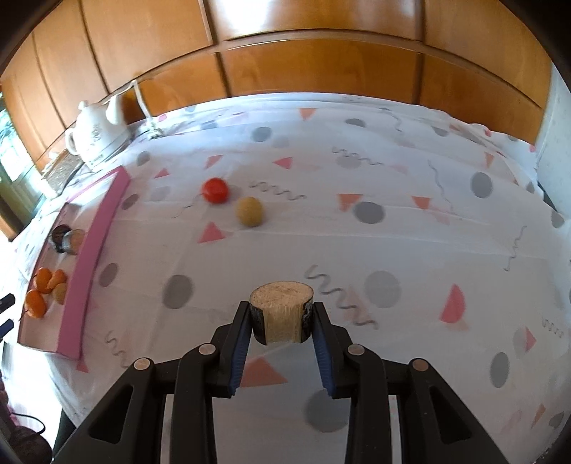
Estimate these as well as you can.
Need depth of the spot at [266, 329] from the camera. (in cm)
~10.6 cm.
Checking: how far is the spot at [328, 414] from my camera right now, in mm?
~104 mm.
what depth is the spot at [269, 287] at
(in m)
~0.117 m.
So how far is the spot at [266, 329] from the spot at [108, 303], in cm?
~17.6 cm.
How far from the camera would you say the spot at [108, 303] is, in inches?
~6.5 in.
